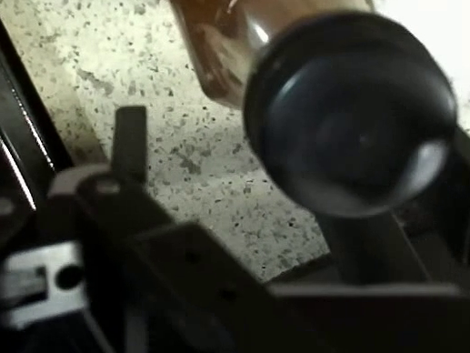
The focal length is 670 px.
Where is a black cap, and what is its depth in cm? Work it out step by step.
Pixel: (348, 91)
Edge pixels: (288, 29), (409, 199)
Span in the image = √((409 − 288)² + (199 − 29)²) = 209 px
Physical span ≈ 4.2 cm
Depth = focal length × physical span / span in the image = 670 × 4.2 / 209 = 13.5 cm
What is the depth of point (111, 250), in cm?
10.5
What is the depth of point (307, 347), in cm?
7.5
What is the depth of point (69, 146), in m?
0.366
